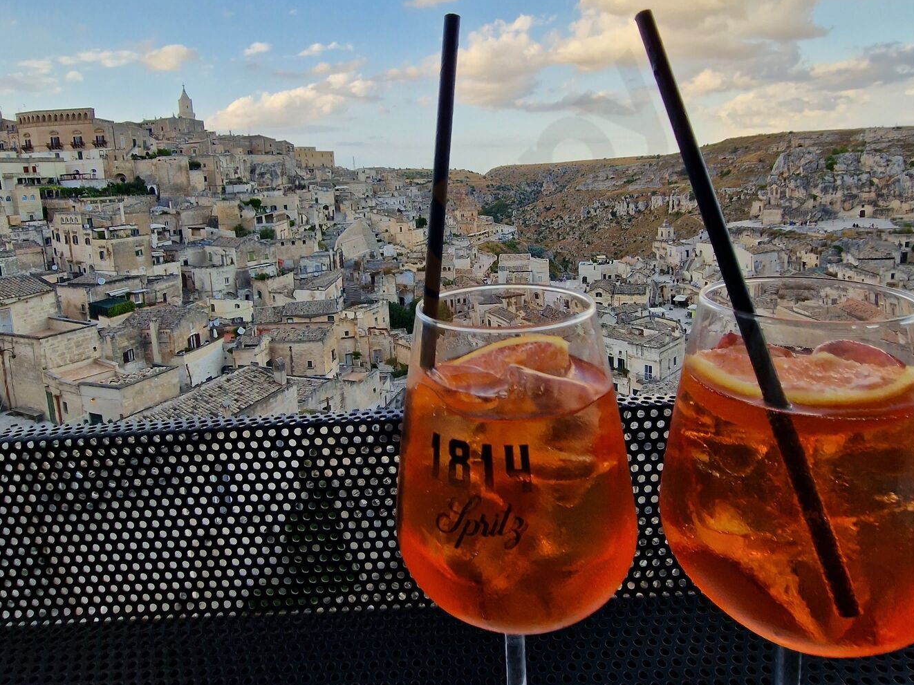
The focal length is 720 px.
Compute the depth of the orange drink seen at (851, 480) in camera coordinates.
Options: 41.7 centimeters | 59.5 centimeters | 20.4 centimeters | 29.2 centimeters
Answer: 20.4 centimeters
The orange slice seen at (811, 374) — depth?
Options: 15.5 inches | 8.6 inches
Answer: 8.6 inches
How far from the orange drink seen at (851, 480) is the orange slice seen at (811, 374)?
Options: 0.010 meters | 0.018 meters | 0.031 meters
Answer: 0.031 meters
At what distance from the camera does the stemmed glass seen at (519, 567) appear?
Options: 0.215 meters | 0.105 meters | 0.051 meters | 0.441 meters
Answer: 0.215 meters
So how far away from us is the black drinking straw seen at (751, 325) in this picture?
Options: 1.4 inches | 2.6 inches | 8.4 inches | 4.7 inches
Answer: 8.4 inches
